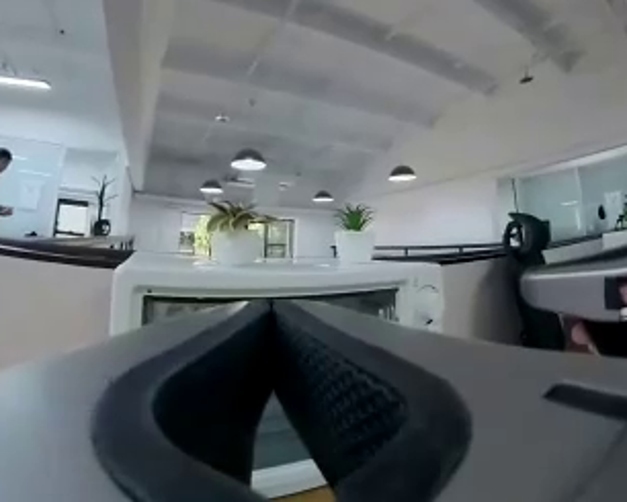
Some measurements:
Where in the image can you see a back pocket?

not visible

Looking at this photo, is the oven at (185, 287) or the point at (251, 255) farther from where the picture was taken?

point at (251, 255)

